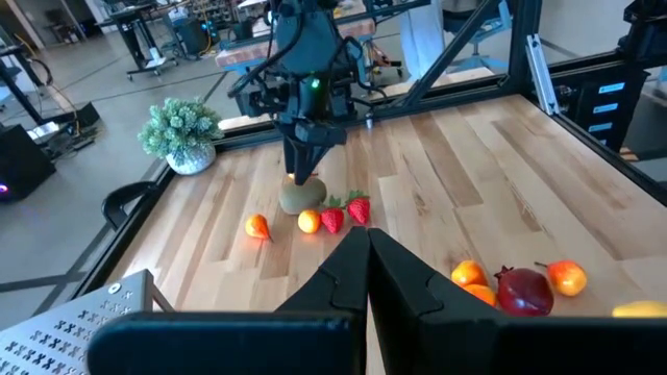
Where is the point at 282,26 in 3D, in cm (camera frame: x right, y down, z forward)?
(-5.4, -16.8, 34.6)

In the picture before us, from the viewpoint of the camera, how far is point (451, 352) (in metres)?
0.047

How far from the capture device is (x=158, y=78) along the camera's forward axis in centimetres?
505.0

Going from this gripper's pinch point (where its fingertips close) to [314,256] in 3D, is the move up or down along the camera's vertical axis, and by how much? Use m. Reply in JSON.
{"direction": "down", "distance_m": 0.068}

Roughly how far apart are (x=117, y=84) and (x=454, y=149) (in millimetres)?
6104

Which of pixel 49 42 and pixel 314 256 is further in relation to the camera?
pixel 49 42

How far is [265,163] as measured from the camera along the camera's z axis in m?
0.670

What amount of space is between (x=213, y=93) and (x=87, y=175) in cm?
153.0

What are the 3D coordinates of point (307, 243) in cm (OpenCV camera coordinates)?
(-3.8, 7.3, 46.2)

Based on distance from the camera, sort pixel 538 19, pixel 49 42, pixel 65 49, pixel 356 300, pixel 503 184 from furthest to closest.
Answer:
pixel 65 49
pixel 49 42
pixel 538 19
pixel 503 184
pixel 356 300

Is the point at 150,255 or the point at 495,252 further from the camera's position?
the point at 150,255

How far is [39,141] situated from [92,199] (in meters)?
1.448

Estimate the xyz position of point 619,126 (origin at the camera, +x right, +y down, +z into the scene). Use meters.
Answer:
(0.593, -0.132, 0.695)

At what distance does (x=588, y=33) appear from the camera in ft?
9.465

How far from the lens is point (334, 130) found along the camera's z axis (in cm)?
39.2

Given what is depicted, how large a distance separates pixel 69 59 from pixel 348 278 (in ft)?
21.688

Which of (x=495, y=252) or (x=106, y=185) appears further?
(x=106, y=185)

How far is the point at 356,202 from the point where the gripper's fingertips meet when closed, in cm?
35.6

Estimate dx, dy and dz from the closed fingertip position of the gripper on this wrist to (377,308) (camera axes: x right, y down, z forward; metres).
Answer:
(0.001, 0.012, -0.020)

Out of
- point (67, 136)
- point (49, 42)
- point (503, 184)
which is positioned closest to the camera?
point (503, 184)

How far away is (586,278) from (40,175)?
3959 mm

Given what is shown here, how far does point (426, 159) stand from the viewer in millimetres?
561

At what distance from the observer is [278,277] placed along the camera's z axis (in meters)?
0.422

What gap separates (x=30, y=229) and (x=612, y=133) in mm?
3296

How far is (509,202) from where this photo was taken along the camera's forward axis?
1.453 ft

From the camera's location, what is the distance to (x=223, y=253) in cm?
47.9

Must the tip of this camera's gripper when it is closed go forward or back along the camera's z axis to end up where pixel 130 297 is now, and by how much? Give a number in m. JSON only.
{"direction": "forward", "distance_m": 0.145}
